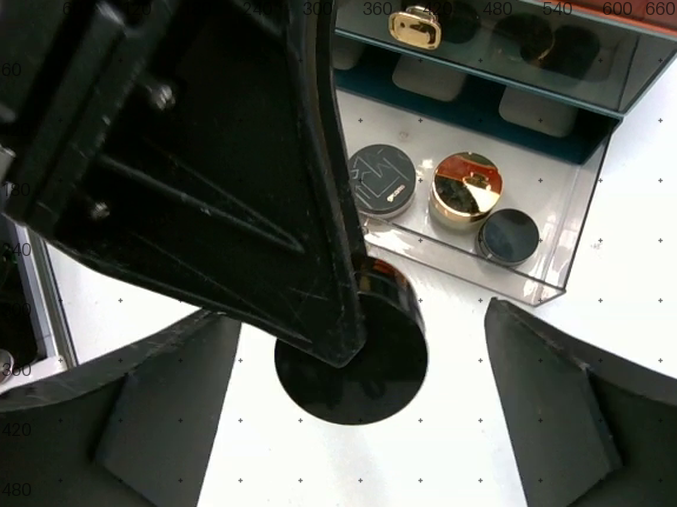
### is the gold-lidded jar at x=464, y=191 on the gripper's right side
Yes.

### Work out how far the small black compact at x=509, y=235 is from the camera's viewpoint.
367 mm.

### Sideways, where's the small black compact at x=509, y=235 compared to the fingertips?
Right 117 mm.

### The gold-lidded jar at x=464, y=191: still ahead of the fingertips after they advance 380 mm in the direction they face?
No.

